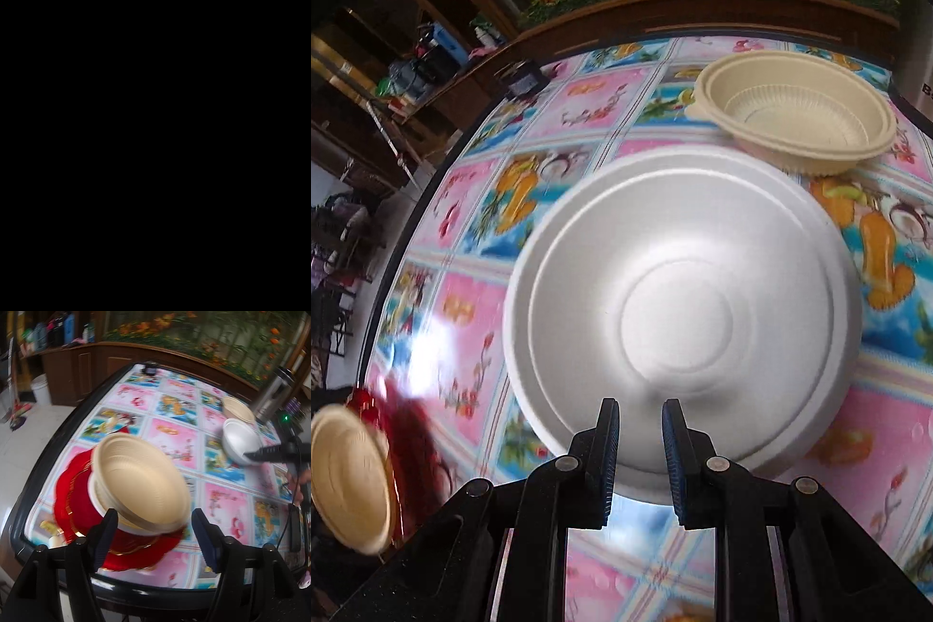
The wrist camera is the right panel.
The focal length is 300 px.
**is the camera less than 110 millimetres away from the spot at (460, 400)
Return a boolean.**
false

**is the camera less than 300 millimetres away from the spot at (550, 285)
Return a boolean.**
true

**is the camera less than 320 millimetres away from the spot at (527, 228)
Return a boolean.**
true

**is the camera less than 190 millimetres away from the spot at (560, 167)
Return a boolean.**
false

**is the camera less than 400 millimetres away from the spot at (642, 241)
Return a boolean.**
true

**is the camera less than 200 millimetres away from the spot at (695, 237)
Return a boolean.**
true

